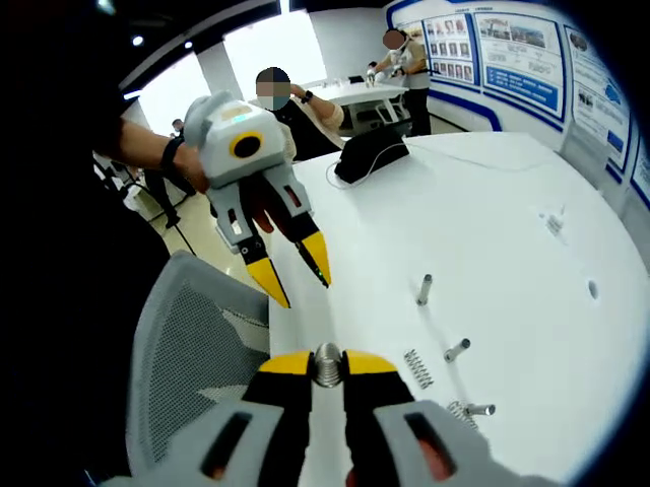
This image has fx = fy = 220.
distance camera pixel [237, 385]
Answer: 9.7 in
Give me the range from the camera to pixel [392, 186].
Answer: 17.9 in
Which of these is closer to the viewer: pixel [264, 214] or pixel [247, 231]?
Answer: pixel [247, 231]
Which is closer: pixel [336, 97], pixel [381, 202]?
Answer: pixel [381, 202]
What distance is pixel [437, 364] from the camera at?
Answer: 8.2 in
